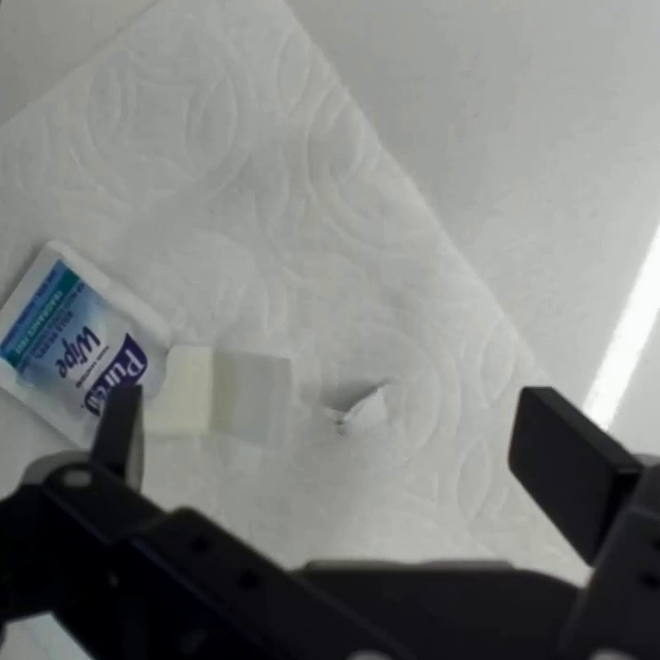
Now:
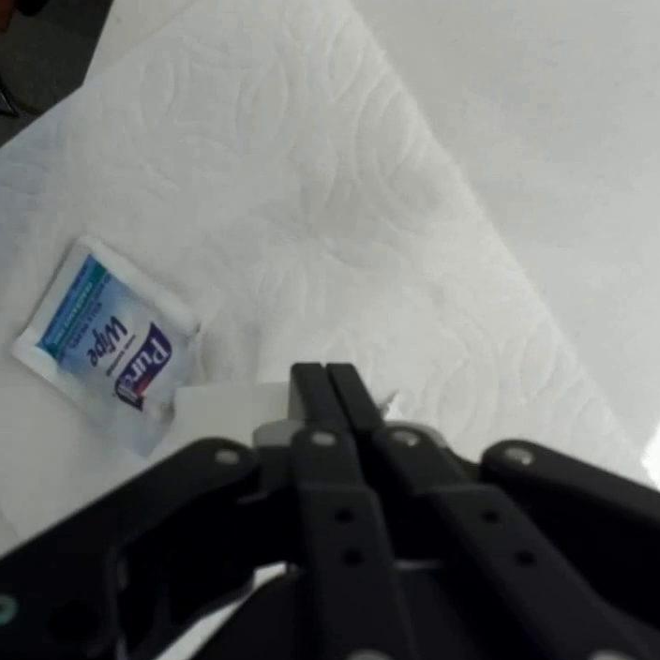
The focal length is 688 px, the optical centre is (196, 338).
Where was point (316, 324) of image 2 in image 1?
[280, 344]
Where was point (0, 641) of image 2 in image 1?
on the gripper
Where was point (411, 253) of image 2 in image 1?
[367, 266]
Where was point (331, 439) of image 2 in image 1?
on the gripper
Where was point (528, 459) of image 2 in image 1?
on the gripper
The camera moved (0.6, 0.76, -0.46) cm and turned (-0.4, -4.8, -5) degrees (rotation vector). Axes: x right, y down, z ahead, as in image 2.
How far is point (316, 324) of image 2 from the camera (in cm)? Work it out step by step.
Match in image 1: (280, 344)
Lens distortion: small
Corrected for the turn = (280, 344) rotated by (0.4, 4.8, 5) degrees = (339, 349)
Shift in y = 349 - 324 = 25 px
Pixels from centre = 349 - 338 = 11 px
Depth = (focal length × move down - pixels from centre × move ahead) / shift = (688 × 0.76 - 11 × (-0.46)) / 25 = (522.88 - (-5.06)) / 25 = 527.94 / 25 = 21.1 cm
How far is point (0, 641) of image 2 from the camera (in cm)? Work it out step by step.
Match in image 1: it moves with the camera, so can't triangulate
Depth by eye ≈ 8.1 cm
